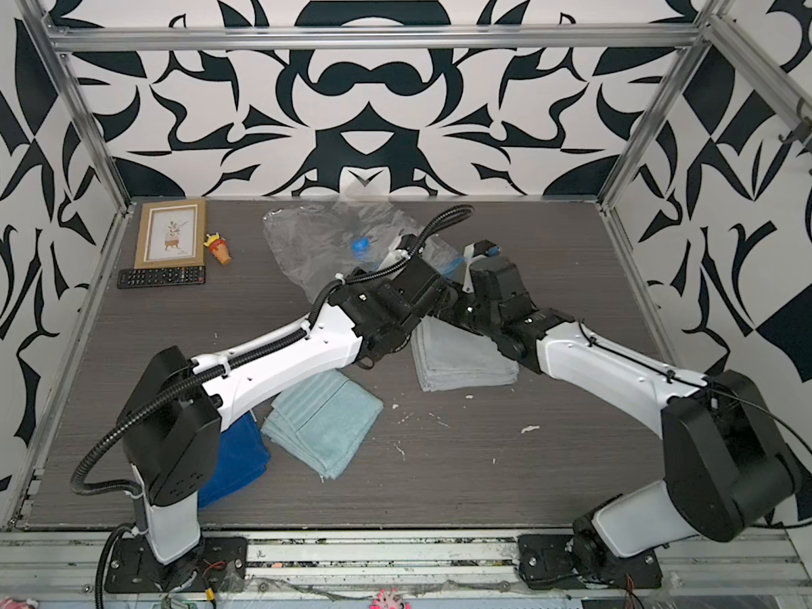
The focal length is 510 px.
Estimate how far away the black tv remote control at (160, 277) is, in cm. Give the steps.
Edges: (115, 280), (206, 274)
True size ≈ 18.2 cm
Size in the image = √((206 - 115)² + (280 - 274)²) = 91 px
Distance = focal length × true size / size in the image = 510 × 18.2 / 91 = 102.0 cm
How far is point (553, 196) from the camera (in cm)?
126.5
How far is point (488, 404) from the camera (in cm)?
91.8
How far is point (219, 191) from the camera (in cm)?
124.9
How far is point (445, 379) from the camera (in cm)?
91.9
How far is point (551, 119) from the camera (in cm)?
111.0
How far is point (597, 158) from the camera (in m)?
1.181
